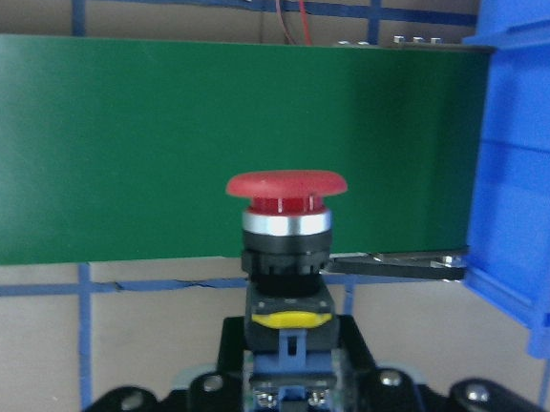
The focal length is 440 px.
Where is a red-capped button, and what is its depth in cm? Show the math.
Position in the image: (277, 192)
Edges: (227, 192), (343, 192)
Apparent size = 343 − 227 = 116 px
Physical size ≈ 4.0 cm
Distance from the camera = focal length × physical size ÷ apparent size = 440 × 4.0 ÷ 116 = 15.2 cm
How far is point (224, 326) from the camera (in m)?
0.15
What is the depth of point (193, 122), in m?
0.29
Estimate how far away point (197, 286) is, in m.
0.39
